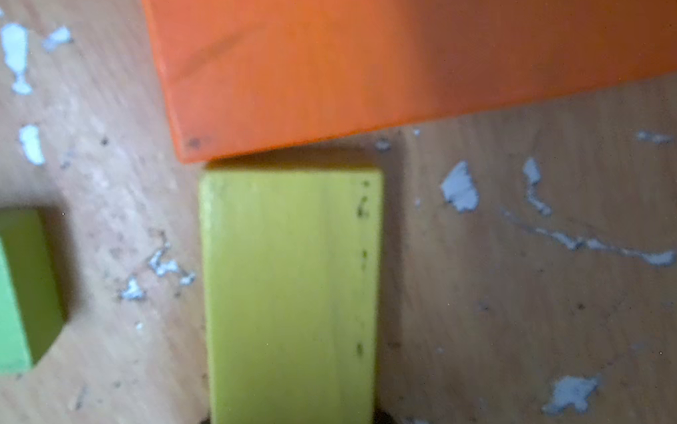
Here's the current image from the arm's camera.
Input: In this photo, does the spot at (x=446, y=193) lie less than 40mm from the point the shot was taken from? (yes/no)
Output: No
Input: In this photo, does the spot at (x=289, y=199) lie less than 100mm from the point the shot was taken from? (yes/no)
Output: Yes
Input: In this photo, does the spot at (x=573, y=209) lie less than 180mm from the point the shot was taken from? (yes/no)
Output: Yes
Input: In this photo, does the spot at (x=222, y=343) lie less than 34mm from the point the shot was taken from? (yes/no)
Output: No
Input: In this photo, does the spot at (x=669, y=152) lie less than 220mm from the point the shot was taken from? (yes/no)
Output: Yes
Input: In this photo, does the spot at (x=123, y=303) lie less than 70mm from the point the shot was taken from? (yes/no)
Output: No
